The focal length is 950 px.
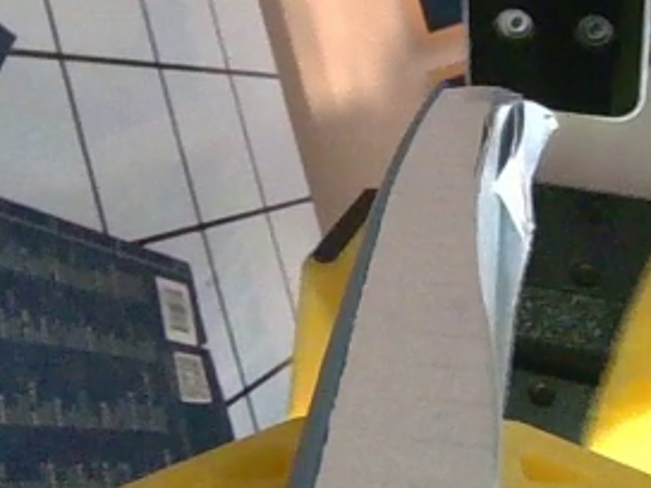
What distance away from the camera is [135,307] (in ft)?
1.524

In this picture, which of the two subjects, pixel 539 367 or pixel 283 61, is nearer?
pixel 539 367

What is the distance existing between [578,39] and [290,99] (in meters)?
0.604

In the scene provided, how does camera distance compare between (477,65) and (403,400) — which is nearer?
(403,400)

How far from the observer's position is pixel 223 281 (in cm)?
58.1

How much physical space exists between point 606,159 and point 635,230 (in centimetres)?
2.0

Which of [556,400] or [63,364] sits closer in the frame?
[556,400]

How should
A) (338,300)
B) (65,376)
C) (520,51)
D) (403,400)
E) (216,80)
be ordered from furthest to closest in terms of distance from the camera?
(216,80)
(65,376)
(520,51)
(338,300)
(403,400)

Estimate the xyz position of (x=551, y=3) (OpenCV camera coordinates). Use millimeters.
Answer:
(50, -53, 204)

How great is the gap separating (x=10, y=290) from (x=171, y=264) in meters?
0.131

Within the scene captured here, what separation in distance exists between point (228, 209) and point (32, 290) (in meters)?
0.224

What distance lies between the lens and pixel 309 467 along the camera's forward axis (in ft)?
0.253

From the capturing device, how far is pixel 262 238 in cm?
64.8

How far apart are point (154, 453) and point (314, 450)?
37.9 cm

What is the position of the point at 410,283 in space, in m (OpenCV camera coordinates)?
(0.009, 0.004, 0.099)

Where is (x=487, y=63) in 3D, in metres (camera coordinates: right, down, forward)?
(0.038, -0.042, 0.218)

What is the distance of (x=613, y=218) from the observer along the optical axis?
21.2 centimetres

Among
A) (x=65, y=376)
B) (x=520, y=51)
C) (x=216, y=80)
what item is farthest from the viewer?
(x=216, y=80)

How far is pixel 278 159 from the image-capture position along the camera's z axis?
0.708m

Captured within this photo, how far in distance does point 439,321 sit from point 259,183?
0.577 metres

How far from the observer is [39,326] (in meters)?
0.395

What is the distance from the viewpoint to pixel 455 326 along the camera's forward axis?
0.304 ft

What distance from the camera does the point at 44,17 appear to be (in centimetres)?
46.7
